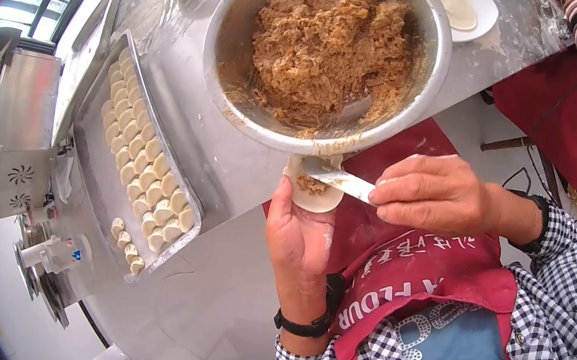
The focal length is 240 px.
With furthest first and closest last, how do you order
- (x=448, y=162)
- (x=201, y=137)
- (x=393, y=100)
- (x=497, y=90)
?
(x=497, y=90) → (x=201, y=137) → (x=393, y=100) → (x=448, y=162)

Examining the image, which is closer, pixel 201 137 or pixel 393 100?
pixel 393 100

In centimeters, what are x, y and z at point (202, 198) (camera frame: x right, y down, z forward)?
(-14.6, 3.1, 38.1)

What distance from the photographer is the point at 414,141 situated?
35.6 cm

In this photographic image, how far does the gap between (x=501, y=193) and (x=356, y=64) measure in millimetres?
224

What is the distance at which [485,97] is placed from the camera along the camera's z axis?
62.0 cm

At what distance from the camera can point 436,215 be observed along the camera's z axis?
0.148 metres

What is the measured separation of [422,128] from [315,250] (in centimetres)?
30.1

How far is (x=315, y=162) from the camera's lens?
252 millimetres

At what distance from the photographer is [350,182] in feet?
0.725

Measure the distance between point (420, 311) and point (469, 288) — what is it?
73 mm

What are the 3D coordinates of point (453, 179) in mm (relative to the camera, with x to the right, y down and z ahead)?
(124, 0, 149)

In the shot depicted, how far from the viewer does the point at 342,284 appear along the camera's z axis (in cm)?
29.1

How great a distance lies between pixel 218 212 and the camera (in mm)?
367

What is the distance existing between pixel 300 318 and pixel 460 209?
0.662ft

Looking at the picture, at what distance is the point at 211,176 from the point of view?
1.195 ft

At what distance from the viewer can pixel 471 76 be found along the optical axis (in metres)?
0.235

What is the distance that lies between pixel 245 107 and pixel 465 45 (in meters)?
0.320

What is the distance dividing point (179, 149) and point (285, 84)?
23.5 centimetres

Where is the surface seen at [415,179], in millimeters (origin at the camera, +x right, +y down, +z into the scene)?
(95, 0, 162)

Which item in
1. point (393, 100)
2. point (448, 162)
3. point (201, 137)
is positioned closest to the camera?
point (448, 162)
